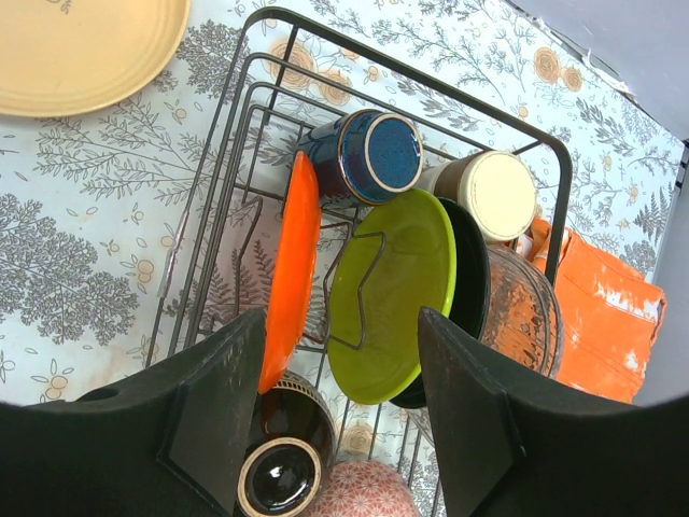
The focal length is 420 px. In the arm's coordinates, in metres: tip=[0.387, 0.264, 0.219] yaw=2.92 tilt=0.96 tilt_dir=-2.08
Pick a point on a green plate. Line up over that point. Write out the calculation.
Green plate: at (412, 275)
Spot straight below the gripper: (290, 304)
Error right in the picture: about 0.080 m
Error up in the picture: about 0.015 m
Picture right, in the arm's axes = (cos(yaw), sin(yaw)) = (cos(2.92), sin(2.92)) = (-0.976, 0.220)
Picture up, in the arm's axes = (-sin(yaw), cos(yaw)) = (-0.220, -0.976)
Move = error right * picture right + error up * picture up = 0.080 * (-0.976, 0.220) + 0.015 * (-0.220, -0.976) = (-0.081, 0.003) m
Goal = tip + move = (0.387, 0.264) + (-0.081, 0.003) = (0.306, 0.267) m
Distance to move = sqrt((-0.081)^2 + 0.003^2) = 0.081 m
Lined up to begin with (within 0.02 m)? 0.081 >= 0.02, so no
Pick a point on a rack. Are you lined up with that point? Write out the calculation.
Rack: at (264, 110)
Spot straight below the gripper: (290, 304)
Error right in the picture: about 0.007 m (as if seen from straight overhead; perspective puts the point's pixel left of the landing spot)
Error up in the picture: about 0.144 m
Picture right, in the arm's axes = (cos(yaw), sin(yaw)) = (cos(2.92), sin(2.92)) = (-0.976, 0.220)
Picture up, in the arm's axes = (-sin(yaw), cos(yaw)) = (-0.220, -0.976)
Move = error right * picture right + error up * picture up = 0.007 * (-0.976, 0.220) + 0.144 * (-0.220, -0.976) = (-0.039, -0.139) m
Goal = tip + move = (0.387, 0.264) + (-0.039, -0.139) = (0.348, 0.125) m
Distance to move = sqrt((-0.039)^2 + (-0.139)^2) = 0.144 m
Lined up (within 0.02 m)? 0.144 >= 0.02, so no
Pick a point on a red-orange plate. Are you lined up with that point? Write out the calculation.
Red-orange plate: at (295, 264)
Spot straight below the gripper: (290, 304)
Error right in the picture: about 0.003 m
Error up in the picture: about 0.020 m
Picture right, in the arm's axes = (cos(yaw), sin(yaw)) = (cos(2.92), sin(2.92)) = (-0.976, 0.220)
Picture up, in the arm's axes = (-sin(yaw), cos(yaw)) = (-0.220, -0.976)
Move = error right * picture right + error up * picture up = 0.003 * (-0.976, 0.220) + 0.020 * (-0.220, -0.976) = (-0.007, -0.019) m
Goal = tip + move = (0.387, 0.264) + (-0.007, -0.019) = (0.380, 0.245) m
Distance to move = sqrt((-0.007)^2 + (-0.019)^2) = 0.02025 m
Lined up (within 0.02 m)? 0.02025 >= 0.02, so no
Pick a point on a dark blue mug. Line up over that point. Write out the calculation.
Dark blue mug: at (364, 155)
Spot straight below the gripper: (290, 304)
Error right in the picture: about 0.051 m
Error up in the picture: about 0.087 m
Picture right, in the arm's axes = (cos(yaw), sin(yaw)) = (cos(2.92), sin(2.92)) = (-0.976, 0.220)
Picture up, in the arm's axes = (-sin(yaw), cos(yaw)) = (-0.220, -0.976)
Move = error right * picture right + error up * picture up = 0.051 * (-0.976, 0.220) + 0.087 * (-0.220, -0.976) = (-0.069, -0.074) m
Goal = tip + move = (0.387, 0.264) + (-0.069, -0.074) = (0.318, 0.190) m
Distance to move = sqrt((-0.069)^2 + (-0.074)^2) = 0.101 m
Lined up to begin with (within 0.02 m)? 0.101 >= 0.02, so no
